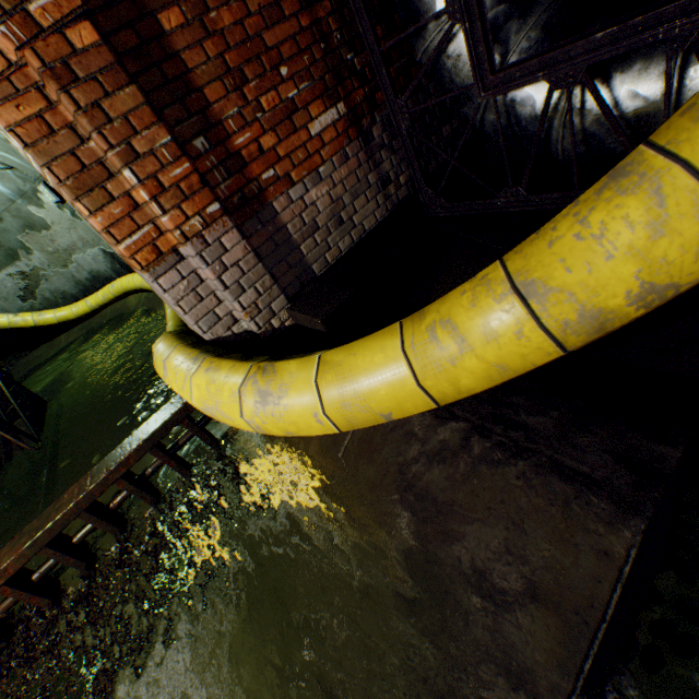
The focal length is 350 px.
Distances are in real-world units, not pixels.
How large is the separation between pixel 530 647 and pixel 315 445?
1.57 meters

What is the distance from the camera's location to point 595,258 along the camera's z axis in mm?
966

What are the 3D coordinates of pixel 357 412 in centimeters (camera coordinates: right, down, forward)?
(4, 27, 150)

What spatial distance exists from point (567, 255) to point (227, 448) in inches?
115

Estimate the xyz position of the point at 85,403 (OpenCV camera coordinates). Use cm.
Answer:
(-456, 93, 604)

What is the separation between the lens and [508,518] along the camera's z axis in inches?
58.4

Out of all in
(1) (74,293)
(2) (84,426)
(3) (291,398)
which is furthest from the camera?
(1) (74,293)

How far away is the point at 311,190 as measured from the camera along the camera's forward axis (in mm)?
2666

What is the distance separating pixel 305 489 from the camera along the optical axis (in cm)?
232

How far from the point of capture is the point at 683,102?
4.42 feet

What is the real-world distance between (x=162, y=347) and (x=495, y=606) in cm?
262

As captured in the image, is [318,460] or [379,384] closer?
[379,384]

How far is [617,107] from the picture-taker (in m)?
1.49

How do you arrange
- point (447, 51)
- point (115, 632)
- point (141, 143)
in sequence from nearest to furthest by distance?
point (447, 51) < point (141, 143) < point (115, 632)

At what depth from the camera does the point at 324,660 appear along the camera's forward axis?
1.62 meters

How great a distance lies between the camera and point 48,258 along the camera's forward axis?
8.79m

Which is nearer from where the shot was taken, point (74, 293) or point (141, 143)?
point (141, 143)

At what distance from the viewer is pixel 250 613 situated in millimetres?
2092

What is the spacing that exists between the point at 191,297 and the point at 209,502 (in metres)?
1.71

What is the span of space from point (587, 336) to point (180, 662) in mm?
2741

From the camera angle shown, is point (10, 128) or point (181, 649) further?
point (181, 649)

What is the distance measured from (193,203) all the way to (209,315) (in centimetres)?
74

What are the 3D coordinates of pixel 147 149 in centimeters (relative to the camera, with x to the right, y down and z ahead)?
(-111, -111, 193)
